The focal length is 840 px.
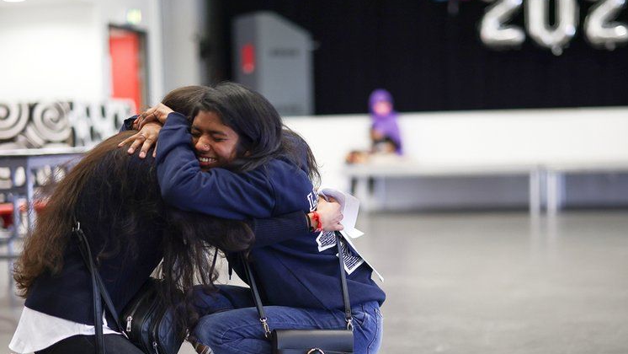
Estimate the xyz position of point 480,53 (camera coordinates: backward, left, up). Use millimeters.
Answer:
(-9138, -1805, 1338)

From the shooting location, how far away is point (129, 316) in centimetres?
188

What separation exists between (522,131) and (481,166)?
2.81 feet

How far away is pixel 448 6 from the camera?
30.1 ft

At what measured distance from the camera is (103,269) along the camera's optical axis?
1818 millimetres

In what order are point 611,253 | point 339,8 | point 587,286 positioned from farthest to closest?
point 339,8, point 611,253, point 587,286

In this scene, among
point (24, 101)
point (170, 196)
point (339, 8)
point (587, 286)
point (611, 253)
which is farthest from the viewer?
point (339, 8)

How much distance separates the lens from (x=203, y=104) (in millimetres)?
1845

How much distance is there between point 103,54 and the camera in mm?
7950

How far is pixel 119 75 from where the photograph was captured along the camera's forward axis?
28.4ft

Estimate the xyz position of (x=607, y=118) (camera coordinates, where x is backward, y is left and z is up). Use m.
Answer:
(-8.71, -3.05, 0.61)

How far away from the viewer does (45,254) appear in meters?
1.78

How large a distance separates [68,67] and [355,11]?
3.19 metres

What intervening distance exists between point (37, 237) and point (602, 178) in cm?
787

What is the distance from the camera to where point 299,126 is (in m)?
9.22

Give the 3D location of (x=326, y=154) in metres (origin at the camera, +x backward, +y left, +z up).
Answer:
(-9.12, -0.13, 0.24)

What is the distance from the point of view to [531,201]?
8.15 meters

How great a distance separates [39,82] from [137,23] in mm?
1202

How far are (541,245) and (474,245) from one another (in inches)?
18.0

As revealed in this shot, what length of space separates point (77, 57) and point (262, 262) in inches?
257

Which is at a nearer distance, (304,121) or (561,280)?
(561,280)

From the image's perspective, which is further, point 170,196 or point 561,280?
point 561,280

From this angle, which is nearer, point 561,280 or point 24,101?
point 561,280
